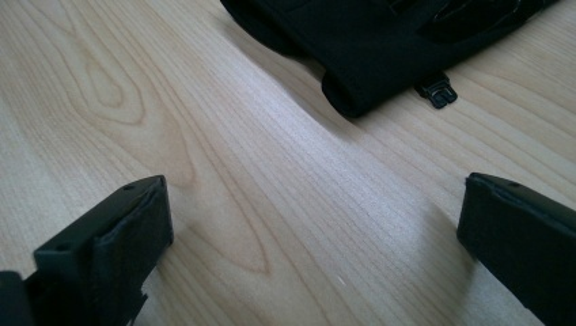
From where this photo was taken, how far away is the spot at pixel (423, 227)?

roughly 0.098 m

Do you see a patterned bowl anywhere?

no

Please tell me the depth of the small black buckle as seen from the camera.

roughly 0.120 m

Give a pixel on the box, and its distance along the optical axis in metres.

not in this picture

